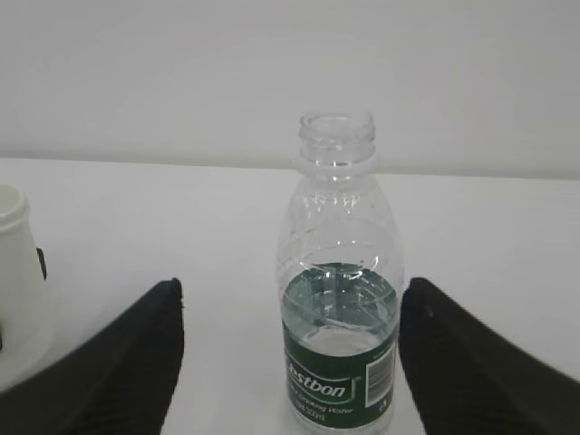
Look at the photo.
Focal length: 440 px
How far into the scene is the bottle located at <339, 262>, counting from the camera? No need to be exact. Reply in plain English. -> Close to 18 centimeters.
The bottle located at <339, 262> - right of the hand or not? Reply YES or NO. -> YES.
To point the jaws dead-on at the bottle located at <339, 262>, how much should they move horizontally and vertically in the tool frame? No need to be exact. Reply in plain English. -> You'd move 2 centimeters to the right and 3 centimeters down.
